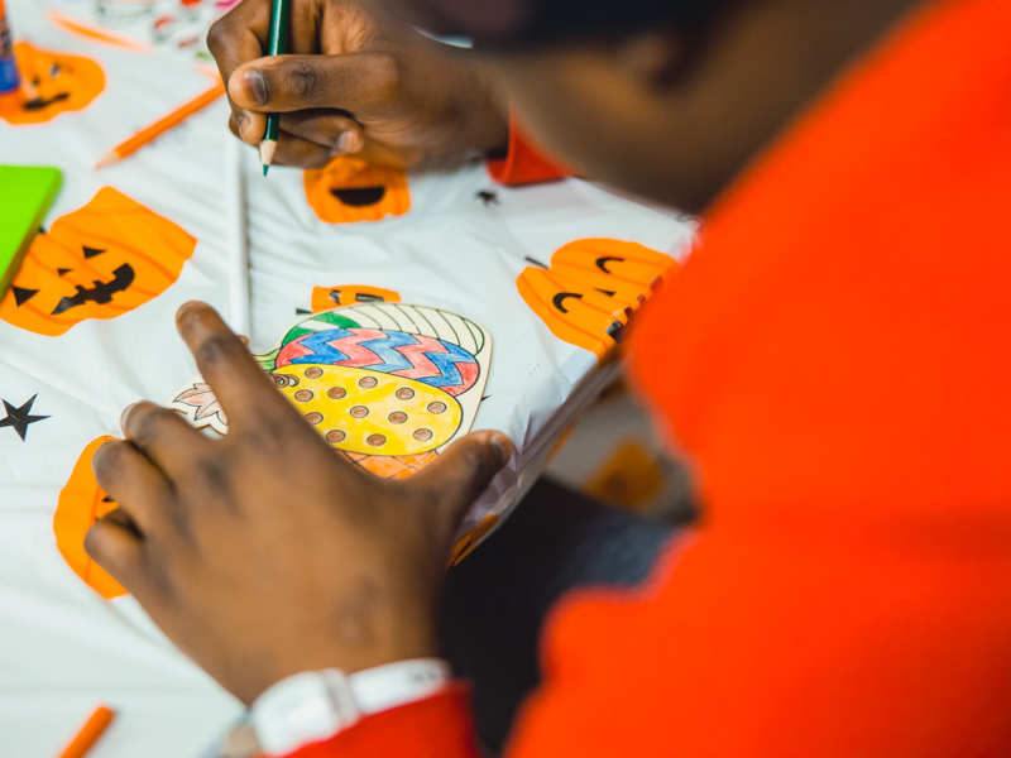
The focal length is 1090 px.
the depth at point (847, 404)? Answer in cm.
29.3

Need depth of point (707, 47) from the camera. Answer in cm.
29.3

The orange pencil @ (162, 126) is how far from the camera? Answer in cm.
61.8

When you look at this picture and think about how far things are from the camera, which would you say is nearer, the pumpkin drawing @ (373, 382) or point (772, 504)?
point (772, 504)

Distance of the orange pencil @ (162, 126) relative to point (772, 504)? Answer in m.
0.452

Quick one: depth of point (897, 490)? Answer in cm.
29.3

